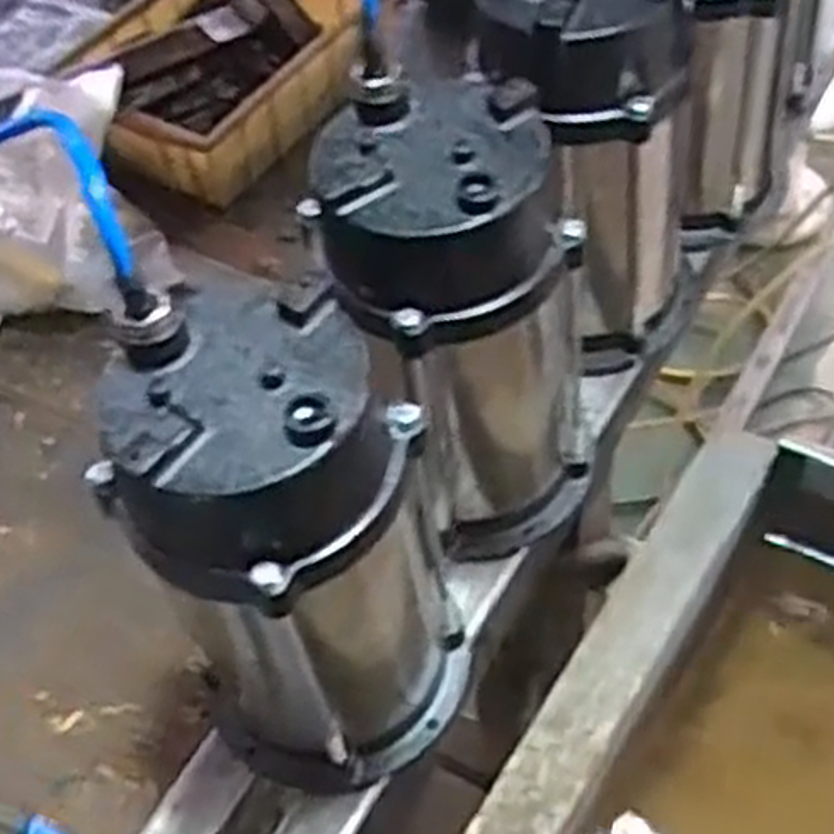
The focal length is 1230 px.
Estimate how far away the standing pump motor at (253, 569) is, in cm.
58.1
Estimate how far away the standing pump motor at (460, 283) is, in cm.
64.9
